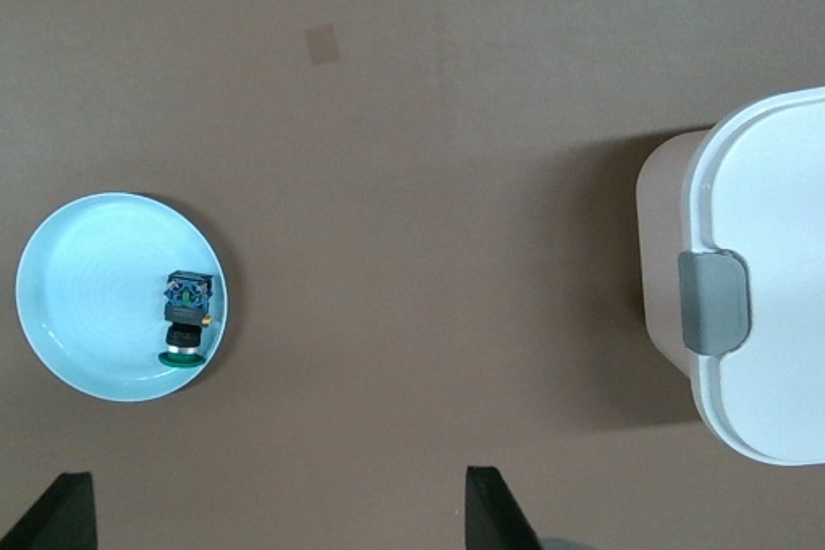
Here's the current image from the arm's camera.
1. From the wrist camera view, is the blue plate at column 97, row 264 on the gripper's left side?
Yes.
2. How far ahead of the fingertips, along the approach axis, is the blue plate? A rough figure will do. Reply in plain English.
Something like 39 centimetres.
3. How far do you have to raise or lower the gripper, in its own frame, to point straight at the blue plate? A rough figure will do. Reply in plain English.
Jog 1 centimetre up.
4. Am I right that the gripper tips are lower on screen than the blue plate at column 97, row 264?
Yes.
